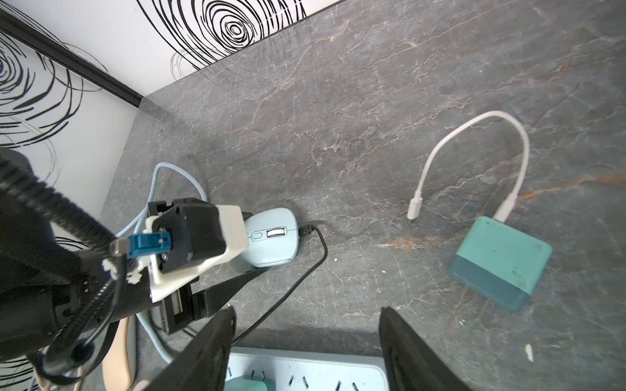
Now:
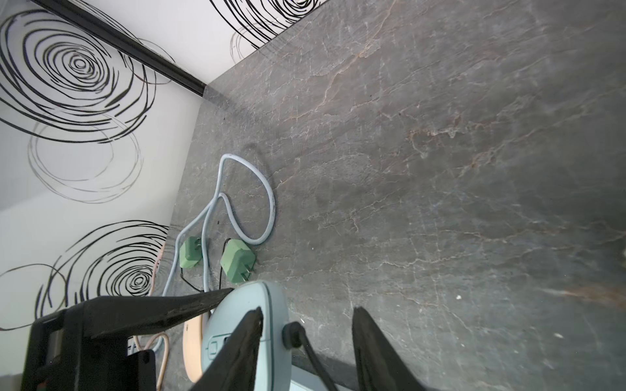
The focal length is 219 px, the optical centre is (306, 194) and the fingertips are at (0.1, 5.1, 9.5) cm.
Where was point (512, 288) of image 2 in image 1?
[363, 247]
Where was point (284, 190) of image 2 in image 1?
[217, 194]
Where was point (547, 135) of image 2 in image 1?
[382, 150]
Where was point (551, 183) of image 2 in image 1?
[382, 180]
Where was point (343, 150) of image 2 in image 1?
[266, 160]
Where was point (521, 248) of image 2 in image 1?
[368, 221]
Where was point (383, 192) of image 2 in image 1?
[292, 191]
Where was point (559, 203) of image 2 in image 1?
[386, 191]
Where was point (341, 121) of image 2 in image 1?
[265, 137]
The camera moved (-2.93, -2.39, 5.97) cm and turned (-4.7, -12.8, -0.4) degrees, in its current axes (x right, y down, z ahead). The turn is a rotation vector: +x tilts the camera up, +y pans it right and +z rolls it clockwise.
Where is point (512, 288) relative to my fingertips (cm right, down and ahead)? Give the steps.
Match in image 1: (363, 247)
Lens distortion: small
With the camera's turn undone = (363, 247) rotated by (4.7, 12.8, 0.4) degrees = (418, 233)
Disparity in x = 418 - 512 = -94 px
Pixels from centre = 418 - 306 = 112 px
Depth = (focal length · move right - pixels from centre · move ahead) / disparity = (219 · (-2.93) - 112 · 5.97) / (-94) = (-641.67 - 668.64) / (-94) = -1310.31 / (-94) = 13.9 cm
Right of the camera ≈ 13.1 cm
Down from the camera ≈ 5.6 cm
From the fingertips = (right, down, depth) - fingertips = (13.1, 5.6, 13.9) - (0.1, 5.1, 9.5) = (13.0, 0.5, 4.4) cm
Between the fingers? no
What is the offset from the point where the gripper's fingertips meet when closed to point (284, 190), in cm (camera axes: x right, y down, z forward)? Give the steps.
Match in image 1: (217, 194)
Lens distortion: small
With the camera's turn undone = (217, 194) rotated by (4.7, 12.8, 0.4) degrees = (270, 176)
Disparity in x = 270 - 284 = -14 px
Pixels from centre = 270 - 306 = -36 px
Depth = (focal length · move right - pixels from centre · move ahead) / disparity = (219 · (-2.93) - (-36) · 5.97) / (-14) = (-641.67 - (-214.92)) / (-14) = -426.75 / (-14) = 30.5 cm
Right of the camera = (x - centre x) · depth / focal length = (284 - 306) · 30.5 / 219 = -3.1 cm
Down from the camera = (y - centre y) · depth / focal length = (190 - 194) · 30.5 / 219 = -0.6 cm
From the fingertips = (right, down, depth) - fingertips = (-3.1, -0.6, 30.5) - (0.1, 5.1, 9.5) = (-3.2, -5.7, 21.0) cm
Between the fingers? no
